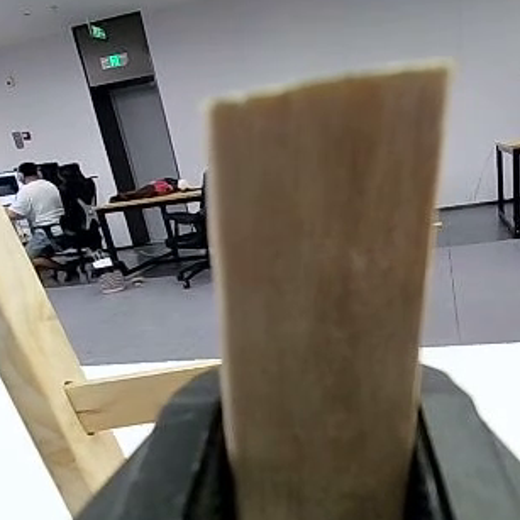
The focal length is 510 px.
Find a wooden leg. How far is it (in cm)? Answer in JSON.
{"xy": [322, 166], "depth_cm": 5.7}
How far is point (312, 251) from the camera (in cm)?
6.0
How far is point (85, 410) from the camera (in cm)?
21.8
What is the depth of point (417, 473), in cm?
6.5
